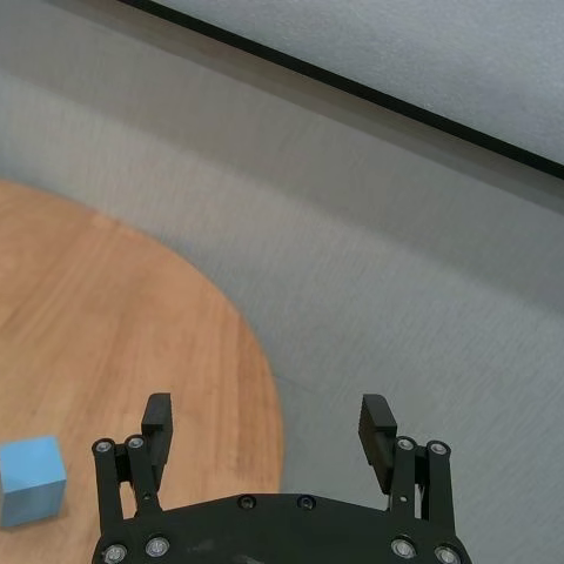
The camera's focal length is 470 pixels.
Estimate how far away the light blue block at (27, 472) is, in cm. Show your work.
Real span: about 4.1 cm
Endpoints: (22, 441), (35, 520)
Span in the image = sqrt((35 - 22)^2 + (520 - 441)^2) = 80 px
Distance = focal length * real span / span in the image = 470 * 4.1 / 80 = 24.1 cm
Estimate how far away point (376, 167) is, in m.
0.488
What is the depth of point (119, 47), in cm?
51.0
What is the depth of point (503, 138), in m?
0.433
